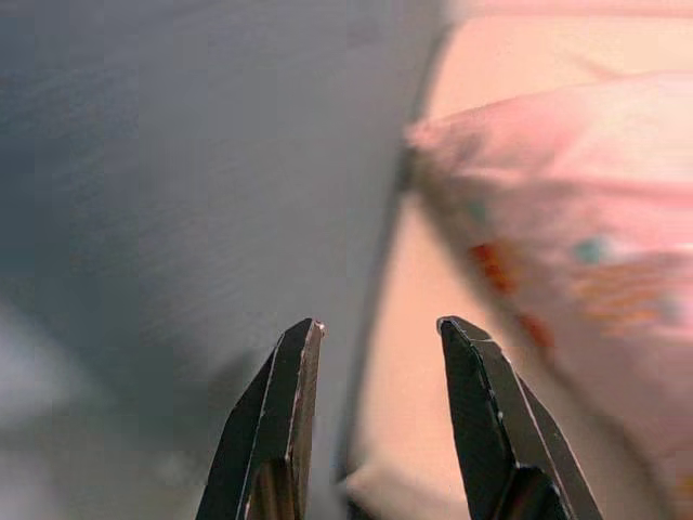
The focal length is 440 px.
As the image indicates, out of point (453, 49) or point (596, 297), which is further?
point (453, 49)

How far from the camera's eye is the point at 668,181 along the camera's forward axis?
32.8 centimetres

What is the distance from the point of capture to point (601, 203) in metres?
0.336

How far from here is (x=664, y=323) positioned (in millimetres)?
284

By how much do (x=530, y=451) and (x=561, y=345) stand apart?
30.1 centimetres

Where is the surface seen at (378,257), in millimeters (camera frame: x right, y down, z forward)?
(31, -4, 462)

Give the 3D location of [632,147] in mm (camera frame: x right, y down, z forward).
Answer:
(228, -91, 358)

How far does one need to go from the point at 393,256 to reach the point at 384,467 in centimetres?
21.4

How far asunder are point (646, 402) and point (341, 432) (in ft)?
0.736

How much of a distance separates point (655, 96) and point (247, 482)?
1.643ft

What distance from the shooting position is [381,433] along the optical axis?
1.250 ft

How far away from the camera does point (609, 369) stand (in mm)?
304

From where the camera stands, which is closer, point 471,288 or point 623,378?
point 623,378

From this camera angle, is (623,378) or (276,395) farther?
(623,378)

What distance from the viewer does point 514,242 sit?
1.243 feet

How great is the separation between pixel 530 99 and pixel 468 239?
145 mm

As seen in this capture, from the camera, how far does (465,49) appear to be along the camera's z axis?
2.615ft

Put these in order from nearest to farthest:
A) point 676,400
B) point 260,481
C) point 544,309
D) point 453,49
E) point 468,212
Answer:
1. point 260,481
2. point 676,400
3. point 544,309
4. point 468,212
5. point 453,49

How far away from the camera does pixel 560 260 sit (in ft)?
1.127

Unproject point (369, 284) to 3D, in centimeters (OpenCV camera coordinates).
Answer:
(2.1, 2.2, 43.8)

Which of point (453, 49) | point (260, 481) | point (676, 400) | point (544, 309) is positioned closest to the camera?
point (260, 481)

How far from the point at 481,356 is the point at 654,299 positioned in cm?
26.6

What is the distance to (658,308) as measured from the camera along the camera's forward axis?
0.288 meters
